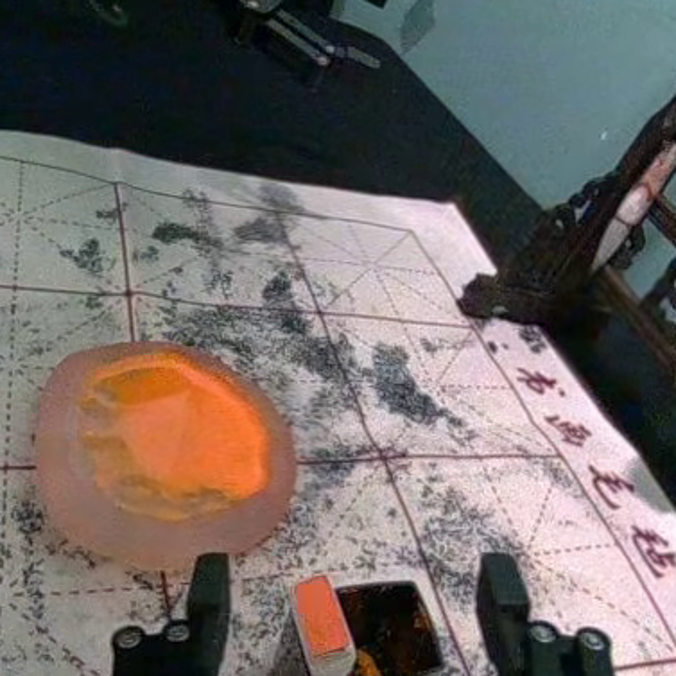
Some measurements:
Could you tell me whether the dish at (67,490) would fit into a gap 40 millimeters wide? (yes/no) no
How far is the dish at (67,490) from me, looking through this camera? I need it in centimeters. Depth: 23.1 centimeters.
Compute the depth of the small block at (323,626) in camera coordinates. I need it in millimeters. The small block at (323,626) sits about 174 millimeters away.
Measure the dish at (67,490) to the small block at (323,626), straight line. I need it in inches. 4.1 inches
